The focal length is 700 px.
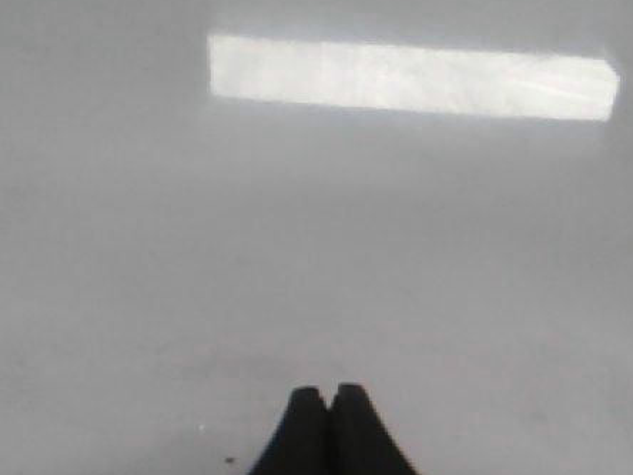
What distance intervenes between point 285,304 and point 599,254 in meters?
0.080

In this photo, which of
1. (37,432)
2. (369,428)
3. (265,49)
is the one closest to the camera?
(369,428)

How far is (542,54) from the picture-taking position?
184 millimetres

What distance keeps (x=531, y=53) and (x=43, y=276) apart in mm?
134

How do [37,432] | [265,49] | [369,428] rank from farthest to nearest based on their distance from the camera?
1. [265,49]
2. [37,432]
3. [369,428]

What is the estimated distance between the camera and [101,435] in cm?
15.5

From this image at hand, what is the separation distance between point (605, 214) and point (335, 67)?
0.257ft

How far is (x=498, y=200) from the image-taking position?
0.176m

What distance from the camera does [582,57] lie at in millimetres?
184

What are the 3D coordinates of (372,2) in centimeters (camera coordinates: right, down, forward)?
(1.5, -6.1, 18.3)

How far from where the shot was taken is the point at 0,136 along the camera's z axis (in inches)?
6.75

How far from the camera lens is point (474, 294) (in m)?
0.171

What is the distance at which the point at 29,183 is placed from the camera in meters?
0.170

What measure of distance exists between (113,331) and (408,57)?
0.100 metres

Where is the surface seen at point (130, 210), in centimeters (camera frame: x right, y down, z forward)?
(-4.5, -0.6, 17.0)

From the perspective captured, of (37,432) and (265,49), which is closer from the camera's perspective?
(37,432)

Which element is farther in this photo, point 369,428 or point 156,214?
point 156,214

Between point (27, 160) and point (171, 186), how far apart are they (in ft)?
0.113

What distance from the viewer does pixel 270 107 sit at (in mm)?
177

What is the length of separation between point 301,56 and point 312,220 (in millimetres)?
43

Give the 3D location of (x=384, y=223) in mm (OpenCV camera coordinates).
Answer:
(17, -4, 173)

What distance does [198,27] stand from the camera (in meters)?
0.179
